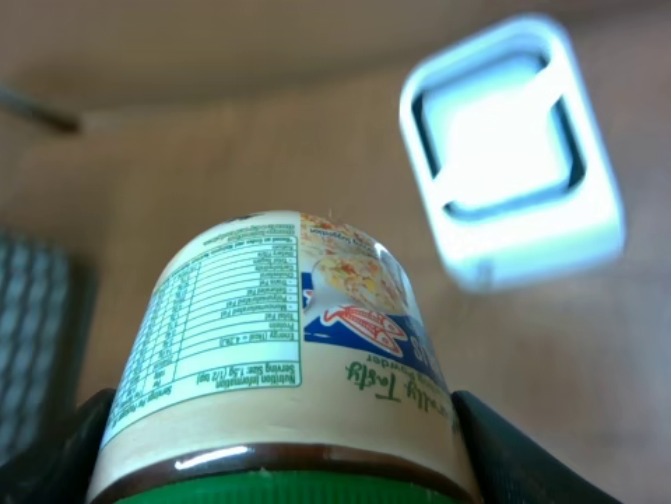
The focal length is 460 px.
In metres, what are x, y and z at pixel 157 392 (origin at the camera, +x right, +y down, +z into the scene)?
(-0.029, 0.023, 0.071)

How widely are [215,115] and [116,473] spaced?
479 mm

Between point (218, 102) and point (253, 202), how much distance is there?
5.71 inches

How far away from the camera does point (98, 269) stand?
53.3cm

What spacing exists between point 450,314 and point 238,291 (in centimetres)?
25.3

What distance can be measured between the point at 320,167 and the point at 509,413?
241 mm

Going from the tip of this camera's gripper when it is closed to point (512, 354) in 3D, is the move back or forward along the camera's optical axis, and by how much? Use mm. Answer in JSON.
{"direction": "forward", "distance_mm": 196}

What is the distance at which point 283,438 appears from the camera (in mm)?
62

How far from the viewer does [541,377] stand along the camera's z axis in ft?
0.918

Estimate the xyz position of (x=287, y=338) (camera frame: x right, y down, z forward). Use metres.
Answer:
(-0.008, 0.014, 0.074)

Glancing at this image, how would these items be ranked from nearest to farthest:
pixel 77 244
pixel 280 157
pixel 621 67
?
pixel 621 67 → pixel 280 157 → pixel 77 244

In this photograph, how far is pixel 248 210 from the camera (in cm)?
43.2

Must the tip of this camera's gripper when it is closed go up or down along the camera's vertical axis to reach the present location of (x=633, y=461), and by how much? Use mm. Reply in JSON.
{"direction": "down", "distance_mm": 75}

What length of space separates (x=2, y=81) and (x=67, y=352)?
0.394 metres

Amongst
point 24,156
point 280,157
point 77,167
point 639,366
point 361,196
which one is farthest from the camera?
point 24,156

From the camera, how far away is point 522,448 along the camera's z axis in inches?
2.86

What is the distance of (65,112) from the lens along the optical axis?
635 millimetres

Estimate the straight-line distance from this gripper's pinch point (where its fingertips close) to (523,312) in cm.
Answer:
23.5

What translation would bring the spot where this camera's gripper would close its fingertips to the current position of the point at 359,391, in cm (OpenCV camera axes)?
(1.2, -1.3, -2.4)

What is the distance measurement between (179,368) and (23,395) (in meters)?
0.482

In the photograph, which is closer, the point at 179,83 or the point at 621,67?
the point at 621,67

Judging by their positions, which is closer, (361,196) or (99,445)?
(99,445)

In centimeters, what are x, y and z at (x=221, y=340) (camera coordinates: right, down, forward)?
(-1.9, 1.5, 7.4)

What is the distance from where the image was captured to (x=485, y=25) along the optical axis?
12.78 inches

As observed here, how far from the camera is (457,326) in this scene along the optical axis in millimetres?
311

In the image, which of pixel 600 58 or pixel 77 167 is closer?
pixel 600 58

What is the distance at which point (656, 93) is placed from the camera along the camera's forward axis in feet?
0.947
